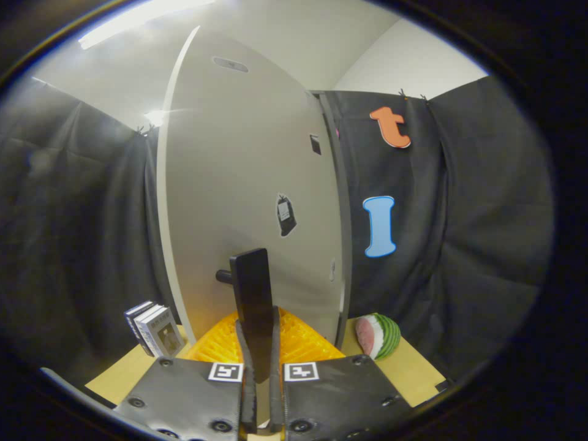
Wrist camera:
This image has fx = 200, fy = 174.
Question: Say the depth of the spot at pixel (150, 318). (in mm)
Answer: Somewhere near 459 mm.

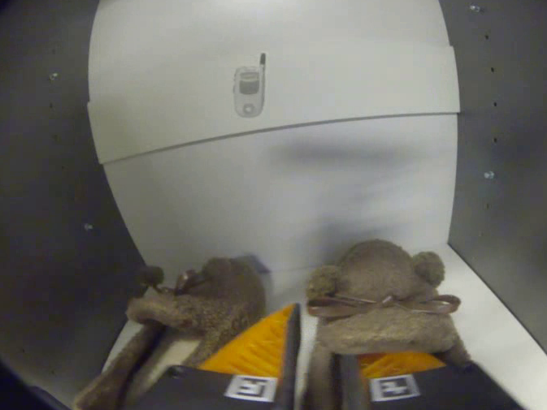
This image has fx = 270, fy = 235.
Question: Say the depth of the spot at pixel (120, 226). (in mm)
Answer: Somewhere near 252 mm.

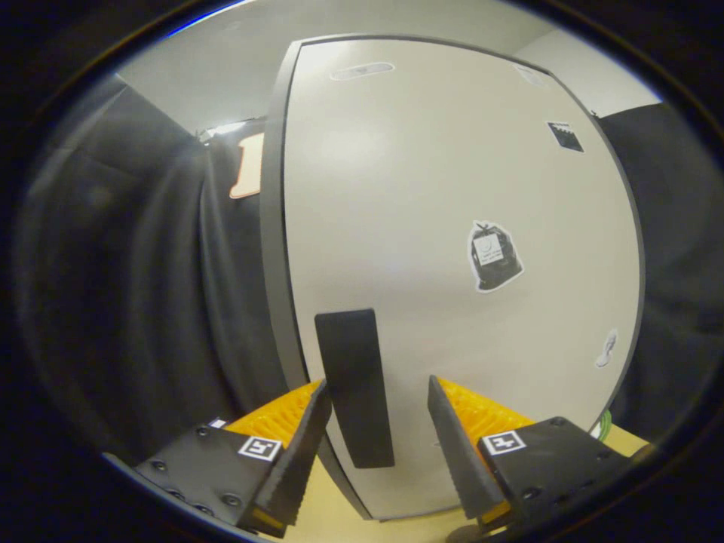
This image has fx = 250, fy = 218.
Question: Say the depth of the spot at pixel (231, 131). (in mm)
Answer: Somewhere near 797 mm.

